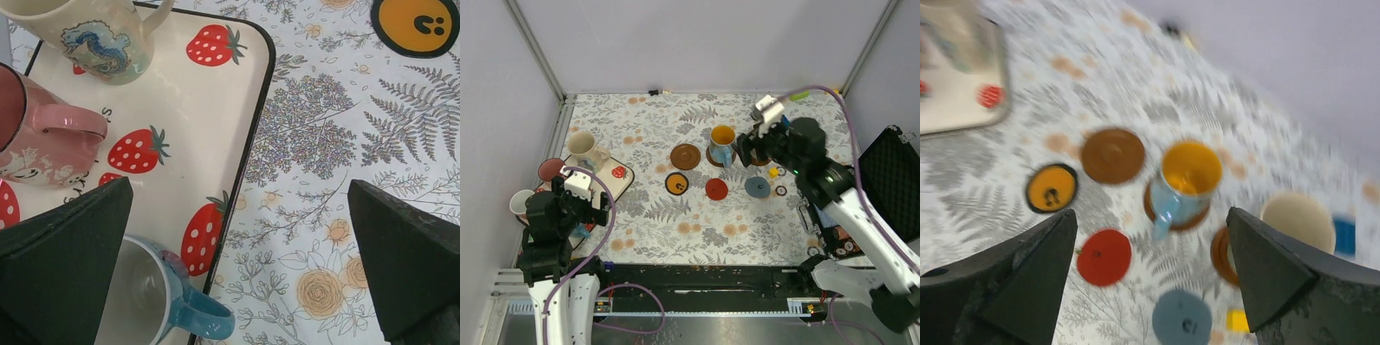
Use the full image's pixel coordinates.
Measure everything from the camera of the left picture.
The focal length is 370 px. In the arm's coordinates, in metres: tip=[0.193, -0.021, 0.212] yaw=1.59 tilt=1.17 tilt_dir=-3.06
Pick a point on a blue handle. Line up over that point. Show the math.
Blue handle: pixel (210, 325)
Going straight down, the gripper lands at: (271, 225)
Offset right in the picture ≈ -0.036 m
Offset up in the picture ≈ -0.070 m
Picture right, in the arm's axes = (cos(yaw), sin(yaw)) = (cos(1.59), sin(1.59)) = (-0.019, 1.000)
Picture up, in the arm's axes = (-sin(yaw), cos(yaw)) = (-1.000, -0.019)
Move = offset right · picture right + offset up · picture up = -0.036 · (-0.019, 1.000) + (-0.070) · (-1.000, -0.019) = (0.071, -0.035) m
Target = tip + move = (0.193, -0.021) + (0.071, -0.035) = (0.264, -0.056) m
Distance to move = √(0.071² + (-0.035)²) = 0.079 m
Lined up before the move (within 0.02 m)? 0.079 ≥ 0.02, so no
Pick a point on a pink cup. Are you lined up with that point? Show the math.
Pink cup: pixel (4, 123)
Going straight down, the gripper lands at: (271, 225)
Offset right in the picture ≈ -0.234 m
Offset up in the picture ≈ 0.088 m
Picture right, in the arm's axes = (cos(yaw), sin(yaw)) = (cos(1.59), sin(1.59)) = (-0.019, 1.000)
Picture up, in the arm's axes = (-sin(yaw), cos(yaw)) = (-1.000, -0.019)
Move = offset right · picture right + offset up · picture up = -0.234 · (-0.019, 1.000) + 0.088 · (-1.000, -0.019) = (-0.084, -0.236) m
Target = tip + move = (0.193, -0.021) + (-0.084, -0.236) = (0.109, -0.257) m
Distance to move = √((-0.084)² + (-0.236)²) = 0.251 m
Lined up (within 0.02 m)? 0.251 ≥ 0.02, so no
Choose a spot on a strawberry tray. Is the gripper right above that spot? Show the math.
Strawberry tray: pixel (248, 101)
Going straight down, the gripper lands at: (271, 225)
Offset right in the picture ≈ -0.021 m
Offset up in the picture ≈ 0.121 m
Picture right, in the arm's axes = (cos(yaw), sin(yaw)) = (cos(1.59), sin(1.59)) = (-0.019, 1.000)
Picture up, in the arm's axes = (-sin(yaw), cos(yaw)) = (-1.000, -0.019)
Move = offset right · picture right + offset up · picture up = -0.021 · (-0.019, 1.000) + 0.121 · (-1.000, -0.019) = (-0.121, -0.023) m
Target = tip + move = (0.193, -0.021) + (-0.121, -0.023) = (0.072, -0.044) m
Distance to move = √((-0.121)² + (-0.023)²) = 0.123 m
Lined up (within 0.02 m)? 0.123 ≥ 0.02, so no
